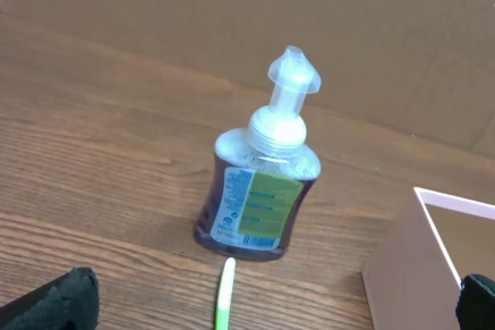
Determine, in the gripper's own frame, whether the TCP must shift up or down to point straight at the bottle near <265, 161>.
down

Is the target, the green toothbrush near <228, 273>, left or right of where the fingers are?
left

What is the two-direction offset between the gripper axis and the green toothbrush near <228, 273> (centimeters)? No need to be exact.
4 to the left, then 13 down

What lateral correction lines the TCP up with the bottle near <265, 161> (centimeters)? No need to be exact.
1 to the left

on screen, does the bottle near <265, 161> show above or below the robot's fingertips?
Above

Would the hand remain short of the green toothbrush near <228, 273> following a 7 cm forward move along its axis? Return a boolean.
True

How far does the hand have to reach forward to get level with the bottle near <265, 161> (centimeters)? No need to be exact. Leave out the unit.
16

